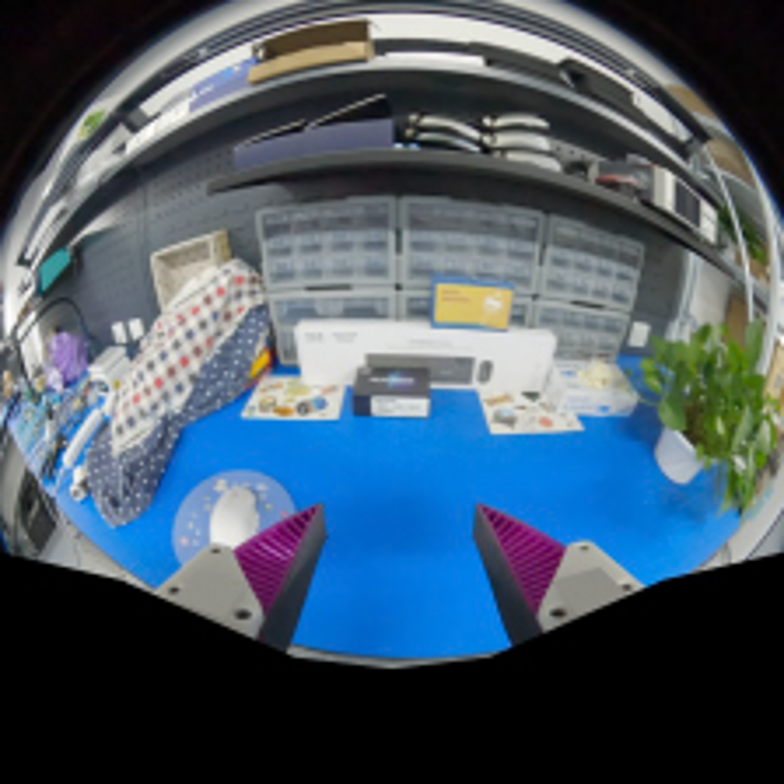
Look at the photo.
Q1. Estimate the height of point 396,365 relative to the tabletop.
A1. 5.7 centimeters

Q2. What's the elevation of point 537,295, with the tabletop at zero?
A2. 20.2 centimeters

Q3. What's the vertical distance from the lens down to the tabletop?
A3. 38.4 centimeters

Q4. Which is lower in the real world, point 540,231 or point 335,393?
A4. point 335,393

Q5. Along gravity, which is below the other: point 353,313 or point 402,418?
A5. point 402,418

